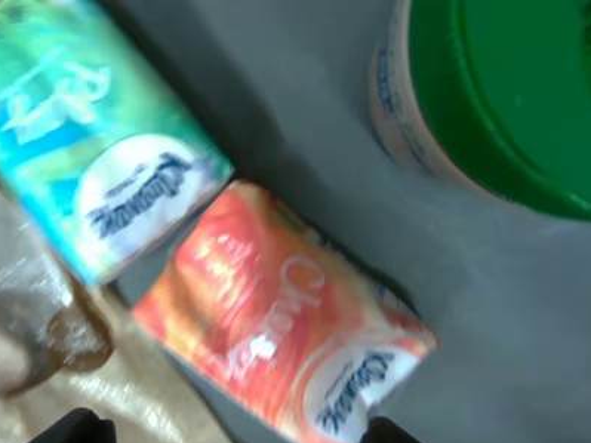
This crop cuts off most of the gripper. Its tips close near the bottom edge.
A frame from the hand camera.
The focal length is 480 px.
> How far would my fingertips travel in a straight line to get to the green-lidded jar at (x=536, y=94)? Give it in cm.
7.7
